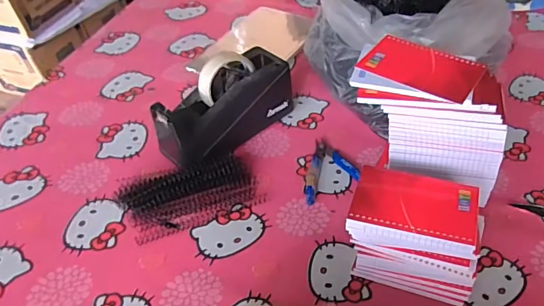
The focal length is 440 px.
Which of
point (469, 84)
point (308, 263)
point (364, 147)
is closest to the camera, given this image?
point (469, 84)

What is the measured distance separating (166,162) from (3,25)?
1733mm

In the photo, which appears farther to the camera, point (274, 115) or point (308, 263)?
point (274, 115)

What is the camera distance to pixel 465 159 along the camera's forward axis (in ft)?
1.600

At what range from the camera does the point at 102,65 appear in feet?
2.955

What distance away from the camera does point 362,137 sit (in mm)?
661

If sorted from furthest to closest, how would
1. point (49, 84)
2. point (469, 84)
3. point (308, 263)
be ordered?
point (49, 84) > point (308, 263) > point (469, 84)

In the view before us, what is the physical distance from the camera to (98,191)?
654mm

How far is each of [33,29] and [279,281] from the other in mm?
2015

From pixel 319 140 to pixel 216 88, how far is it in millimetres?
165

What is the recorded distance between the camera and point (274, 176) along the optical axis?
0.629m

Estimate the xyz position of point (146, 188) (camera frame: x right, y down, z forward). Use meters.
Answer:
(-0.160, 0.049, 0.617)

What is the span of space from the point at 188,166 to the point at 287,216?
0.156 meters

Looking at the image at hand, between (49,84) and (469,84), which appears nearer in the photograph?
(469,84)

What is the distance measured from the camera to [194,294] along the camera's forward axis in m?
0.512

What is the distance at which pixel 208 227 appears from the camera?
57.9cm

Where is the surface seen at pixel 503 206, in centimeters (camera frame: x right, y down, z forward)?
(30.6, 7.0, 53.3)

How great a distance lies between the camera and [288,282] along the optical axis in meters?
0.503

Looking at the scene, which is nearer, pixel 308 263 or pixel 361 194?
pixel 361 194

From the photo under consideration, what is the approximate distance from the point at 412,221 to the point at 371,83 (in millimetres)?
158

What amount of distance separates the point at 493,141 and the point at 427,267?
16.0 centimetres

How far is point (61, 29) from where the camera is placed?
7.372 ft

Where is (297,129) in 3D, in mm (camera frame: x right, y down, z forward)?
(44, -35, 698)
